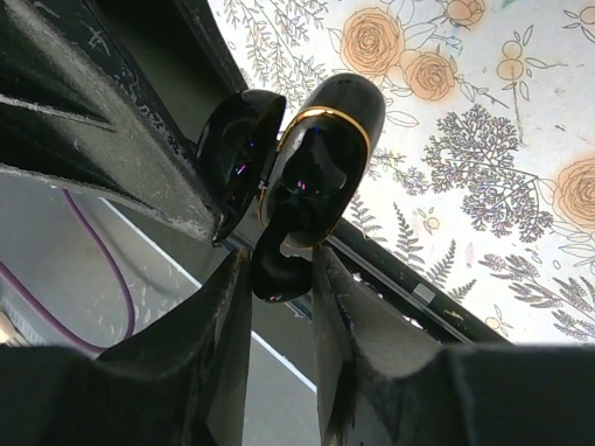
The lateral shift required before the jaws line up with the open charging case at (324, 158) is 0.01 m to the right.
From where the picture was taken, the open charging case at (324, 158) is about 0.12 m away.
